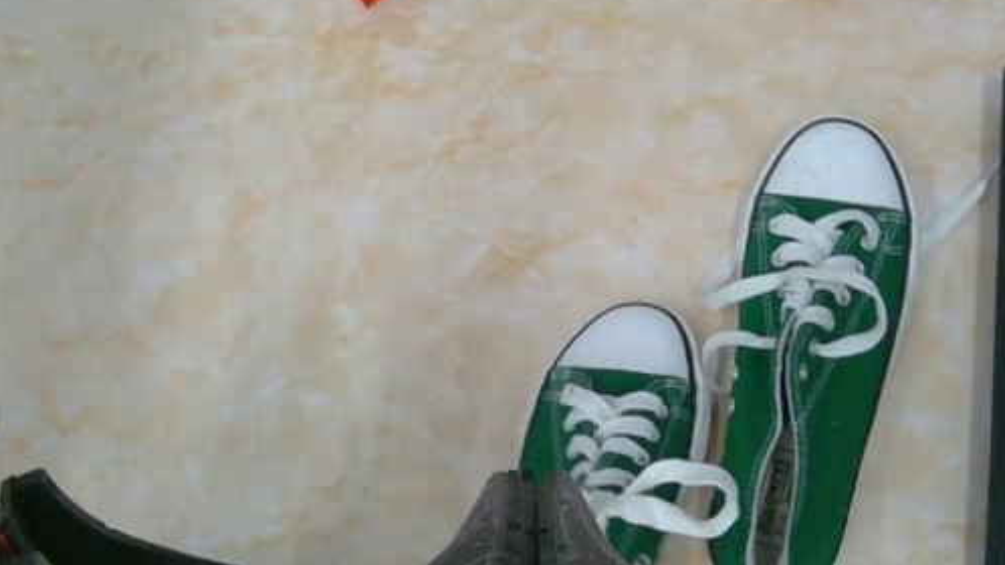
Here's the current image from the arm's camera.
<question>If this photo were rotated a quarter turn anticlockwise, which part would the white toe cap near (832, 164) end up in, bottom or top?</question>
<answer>top</answer>
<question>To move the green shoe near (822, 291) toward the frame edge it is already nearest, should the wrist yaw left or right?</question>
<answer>left</answer>
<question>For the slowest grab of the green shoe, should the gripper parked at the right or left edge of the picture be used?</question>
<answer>left</answer>
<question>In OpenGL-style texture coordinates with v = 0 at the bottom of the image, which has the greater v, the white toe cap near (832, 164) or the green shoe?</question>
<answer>the white toe cap</answer>
